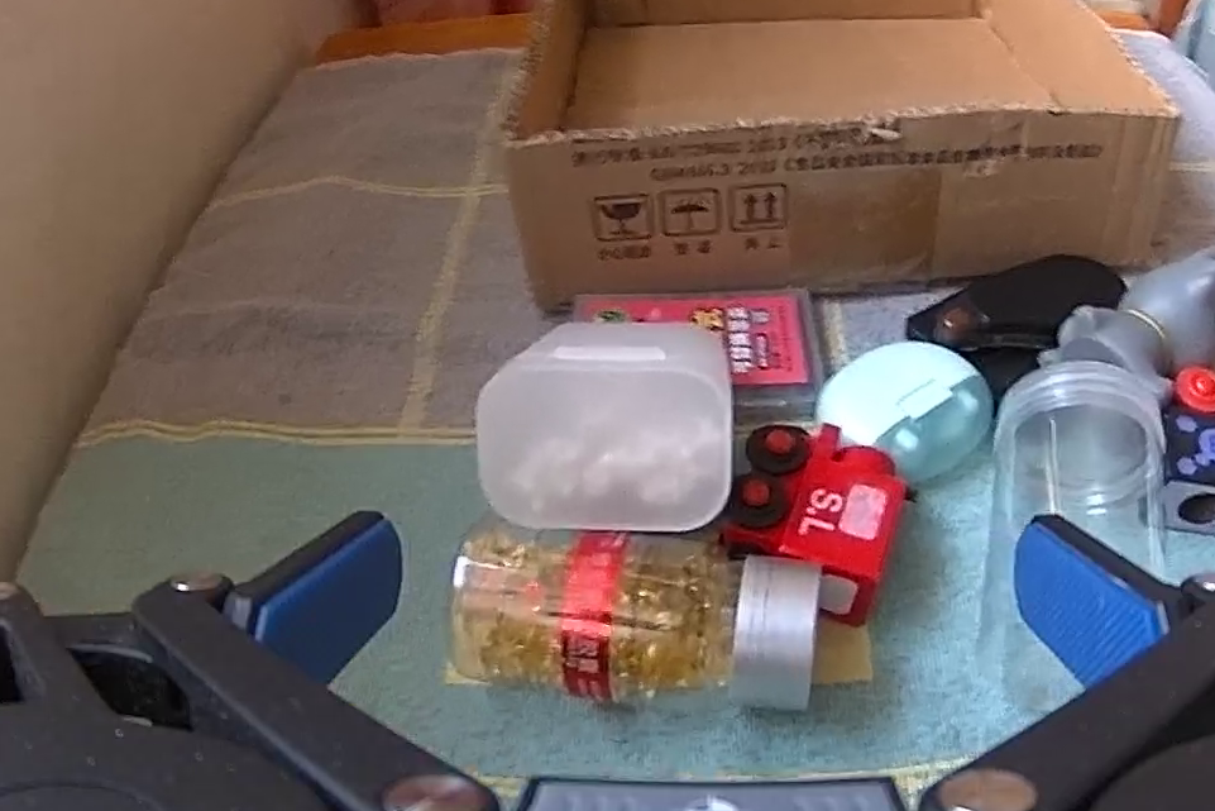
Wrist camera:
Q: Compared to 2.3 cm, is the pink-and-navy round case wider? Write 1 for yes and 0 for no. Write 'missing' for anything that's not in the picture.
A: missing
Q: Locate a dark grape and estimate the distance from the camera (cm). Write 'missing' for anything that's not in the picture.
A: missing
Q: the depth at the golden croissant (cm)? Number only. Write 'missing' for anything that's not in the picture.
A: missing
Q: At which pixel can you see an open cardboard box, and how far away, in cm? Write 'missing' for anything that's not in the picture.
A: (836, 196), 32.4 cm
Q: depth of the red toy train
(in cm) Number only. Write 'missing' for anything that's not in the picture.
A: 24.8
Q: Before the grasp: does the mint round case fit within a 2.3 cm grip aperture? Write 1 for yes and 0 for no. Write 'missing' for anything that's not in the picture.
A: 0
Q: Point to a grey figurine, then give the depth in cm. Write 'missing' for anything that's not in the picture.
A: (1152, 323), 28.4 cm
